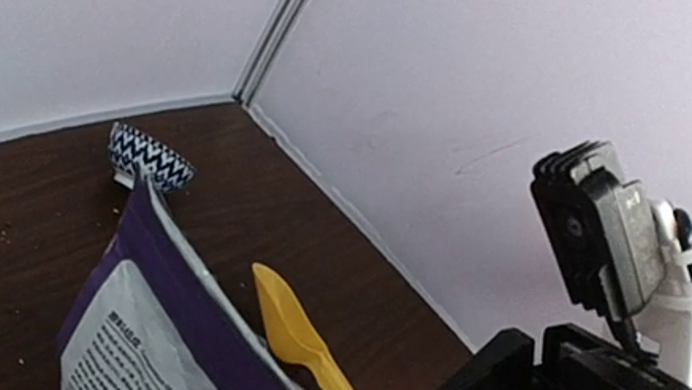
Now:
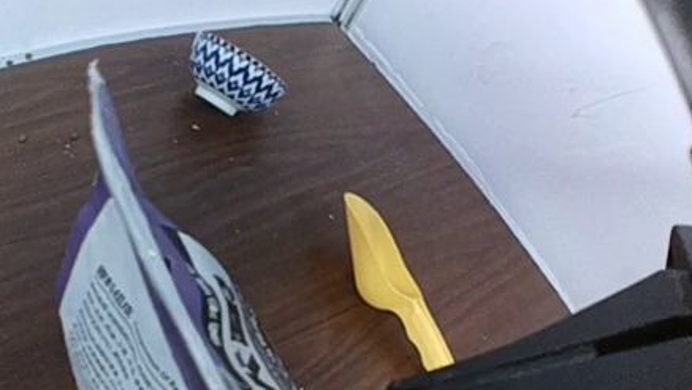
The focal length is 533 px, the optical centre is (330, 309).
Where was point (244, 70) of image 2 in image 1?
[157, 157]
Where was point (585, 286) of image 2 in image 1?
[479, 328]
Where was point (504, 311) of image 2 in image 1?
[406, 356]
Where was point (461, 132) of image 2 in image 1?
[357, 196]
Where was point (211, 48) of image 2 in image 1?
[127, 138]
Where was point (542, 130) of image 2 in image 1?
[430, 189]
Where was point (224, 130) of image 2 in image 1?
hidden
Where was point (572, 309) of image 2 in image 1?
[473, 350]
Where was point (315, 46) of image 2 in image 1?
[219, 127]
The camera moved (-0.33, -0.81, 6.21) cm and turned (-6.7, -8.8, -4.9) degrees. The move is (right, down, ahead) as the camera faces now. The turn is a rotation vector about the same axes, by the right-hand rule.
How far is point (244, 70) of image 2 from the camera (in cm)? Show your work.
Match in image 1: (157, 157)
Lens distortion: too large to triangulate
Depth by eye ≈ 47.9 cm
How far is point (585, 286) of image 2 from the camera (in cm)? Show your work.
Match in image 1: (479, 328)
Lens distortion: too large to triangulate
Depth by eye ≈ 68.6 cm
